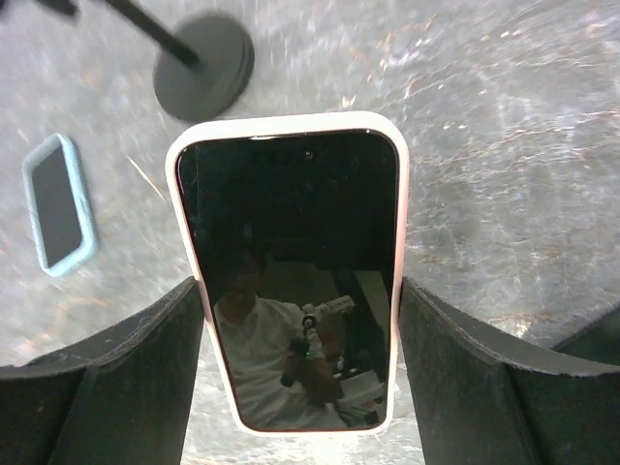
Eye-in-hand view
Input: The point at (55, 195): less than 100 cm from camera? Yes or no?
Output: Yes.
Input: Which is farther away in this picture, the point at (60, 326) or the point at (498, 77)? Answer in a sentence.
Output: As for the point at (60, 326) and the point at (498, 77), the farther away is the point at (60, 326).
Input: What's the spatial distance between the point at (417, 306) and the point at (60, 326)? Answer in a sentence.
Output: Measured point to point, the point at (417, 306) and the point at (60, 326) are 42.8 cm apart.
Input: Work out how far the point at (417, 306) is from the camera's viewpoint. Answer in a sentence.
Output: The camera depth at the point at (417, 306) is 12.0 cm.
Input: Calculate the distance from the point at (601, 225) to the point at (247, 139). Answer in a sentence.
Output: The distance of the point at (601, 225) from the point at (247, 139) is about 23.6 cm.
